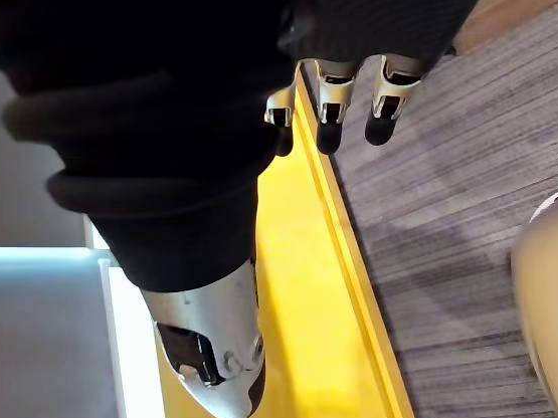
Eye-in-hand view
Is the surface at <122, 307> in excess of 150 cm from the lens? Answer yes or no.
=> No.
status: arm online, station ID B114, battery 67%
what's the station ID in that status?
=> Station ID is B114.
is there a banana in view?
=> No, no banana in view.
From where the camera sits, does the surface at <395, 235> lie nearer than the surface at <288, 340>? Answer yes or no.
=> No.
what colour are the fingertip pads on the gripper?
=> The fingertip pads are black.
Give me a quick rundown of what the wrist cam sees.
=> A black and silver robotic hand fills the top and left of the frame, with its fingers pointing down. Below it is a bright yellow surface with a raised edge, next to a grey streaked surface. A blurry tan object is cut off at the right edge.
